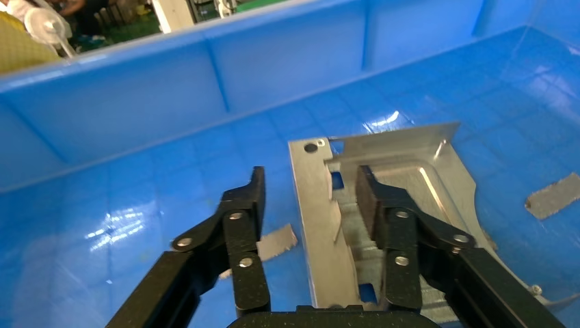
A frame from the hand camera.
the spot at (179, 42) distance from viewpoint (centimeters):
33.0
